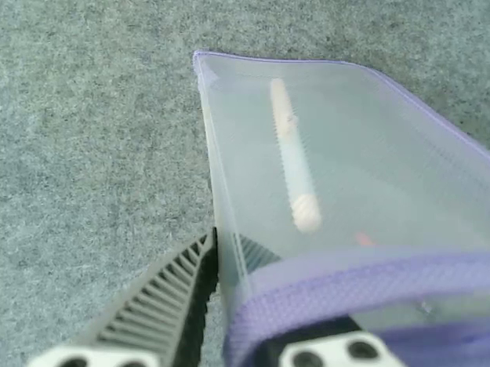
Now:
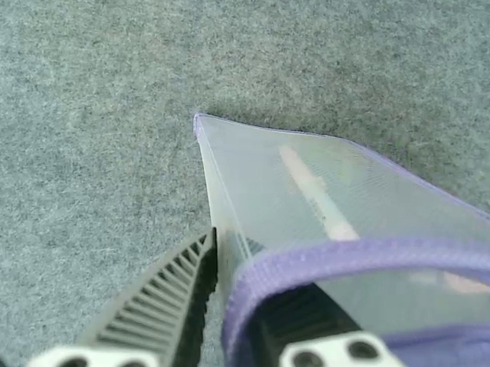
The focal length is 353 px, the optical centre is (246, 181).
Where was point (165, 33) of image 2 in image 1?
[129, 17]
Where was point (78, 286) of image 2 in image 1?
[55, 308]
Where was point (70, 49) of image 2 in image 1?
[23, 44]
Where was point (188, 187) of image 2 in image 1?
[168, 191]
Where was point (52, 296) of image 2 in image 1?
[27, 320]
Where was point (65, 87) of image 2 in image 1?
[21, 88]
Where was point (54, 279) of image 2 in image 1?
[28, 302]
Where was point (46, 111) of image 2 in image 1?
[3, 117]
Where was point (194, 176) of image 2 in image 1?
[173, 178]
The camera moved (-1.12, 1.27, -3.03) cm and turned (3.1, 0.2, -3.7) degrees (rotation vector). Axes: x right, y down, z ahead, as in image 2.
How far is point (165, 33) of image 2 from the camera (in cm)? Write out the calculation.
In image 1: (129, 17)
Lens distortion: small
Without the rotation = (129, 17) rotated by (-3.1, -0.2, 3.7) degrees = (140, 32)
Parallax in x = 140 - 165 = -25 px
Pixels from centre = 140 - 246 = -106 px
Depth = (focal length * move right - pixels from centre * move ahead) / parallax = (353 * (-1.12) - (-106) * (-3.03)) / (-25) = (-395.36 - 321.18) / (-25) = -716.54 / (-25) = 28.7 cm
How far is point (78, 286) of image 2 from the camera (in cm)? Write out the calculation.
In image 1: (55, 308)
Lens distortion: small
Without the rotation = (55, 308) rotated by (-3.1, -0.2, 3.7) degrees = (41, 317)
Parallax in x = 41 - 78 = -37 px
Pixels from centre = 41 - 246 = -205 px
Depth = (focal length * move right - pixels from centre * move ahead) / parallax = (353 * (-1.12) - (-205) * (-3.03)) / (-37) = (-395.36 - 621.15) / (-37) = -1016.51 / (-37) = 27.5 cm
